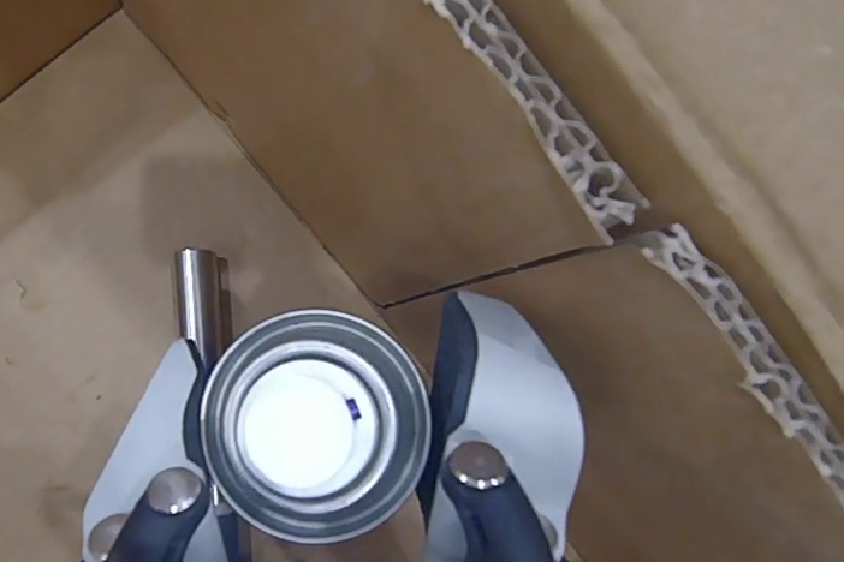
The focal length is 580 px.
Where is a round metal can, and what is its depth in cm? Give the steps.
Position in the image: (314, 418)
Endpoints: (314, 310), (314, 542)
Apparent span = 542 - 310 = 232 px
Real span ~ 3.9 cm
Distance from the camera = focal length * real span / apparent span = 580 * 3.9 / 232 = 9.8 cm
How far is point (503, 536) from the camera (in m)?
0.078
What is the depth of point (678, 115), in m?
0.061
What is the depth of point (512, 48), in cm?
7.0
